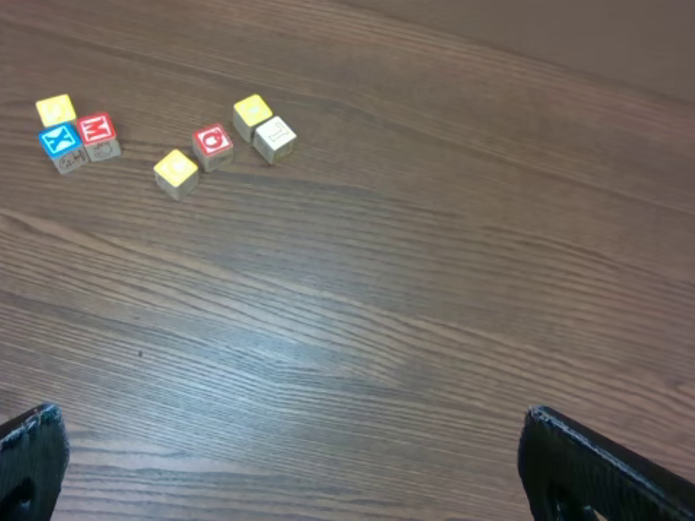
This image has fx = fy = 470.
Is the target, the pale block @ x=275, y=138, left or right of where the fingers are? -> left
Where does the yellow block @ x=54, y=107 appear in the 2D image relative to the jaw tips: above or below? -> above
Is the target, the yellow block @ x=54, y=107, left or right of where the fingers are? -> left
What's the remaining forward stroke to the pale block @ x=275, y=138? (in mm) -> around 395 millimetres
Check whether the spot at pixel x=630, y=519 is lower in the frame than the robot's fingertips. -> yes
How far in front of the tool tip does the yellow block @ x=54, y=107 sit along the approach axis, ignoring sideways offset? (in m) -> around 0.384 metres
